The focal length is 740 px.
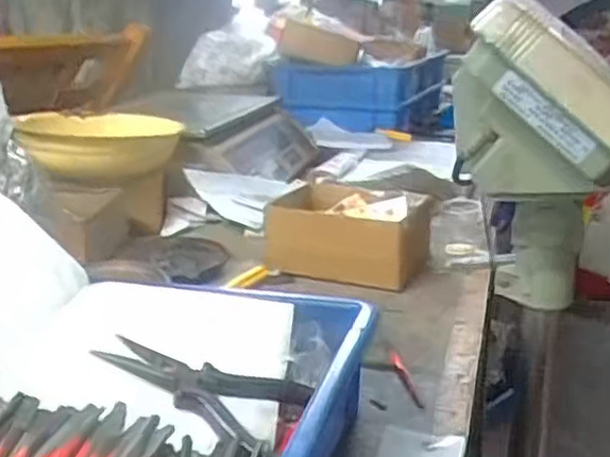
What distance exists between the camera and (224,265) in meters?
0.785

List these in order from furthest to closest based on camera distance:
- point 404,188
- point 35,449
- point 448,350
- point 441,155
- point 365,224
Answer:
point 441,155 > point 404,188 > point 365,224 > point 448,350 > point 35,449

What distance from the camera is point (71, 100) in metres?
1.128

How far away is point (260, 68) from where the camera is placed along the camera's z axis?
1328 millimetres

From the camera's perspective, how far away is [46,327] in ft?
1.643

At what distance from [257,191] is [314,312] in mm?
471

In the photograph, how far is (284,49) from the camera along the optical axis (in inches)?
52.78

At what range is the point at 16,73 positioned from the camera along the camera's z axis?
1060 mm

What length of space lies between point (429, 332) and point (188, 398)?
25.0cm

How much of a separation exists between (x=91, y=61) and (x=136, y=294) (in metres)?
0.698

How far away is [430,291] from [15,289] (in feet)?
1.235

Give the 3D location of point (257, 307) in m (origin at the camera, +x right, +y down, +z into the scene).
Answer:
(-0.032, 0.054, 0.513)

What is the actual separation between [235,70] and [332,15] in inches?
20.23

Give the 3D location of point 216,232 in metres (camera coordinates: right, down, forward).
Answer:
(-0.103, 0.004, 0.874)

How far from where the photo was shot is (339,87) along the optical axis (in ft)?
4.352

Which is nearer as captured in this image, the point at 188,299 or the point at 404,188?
the point at 188,299

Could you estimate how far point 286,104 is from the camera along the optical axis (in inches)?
55.04

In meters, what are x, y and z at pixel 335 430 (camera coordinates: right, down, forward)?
(0.019, 0.127, 0.469)

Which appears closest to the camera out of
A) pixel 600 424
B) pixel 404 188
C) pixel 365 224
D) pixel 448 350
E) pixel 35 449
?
pixel 35 449

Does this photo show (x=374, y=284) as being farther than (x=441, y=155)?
No

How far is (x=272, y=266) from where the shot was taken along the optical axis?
75.5cm

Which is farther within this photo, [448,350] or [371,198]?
[371,198]

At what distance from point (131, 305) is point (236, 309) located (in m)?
0.070
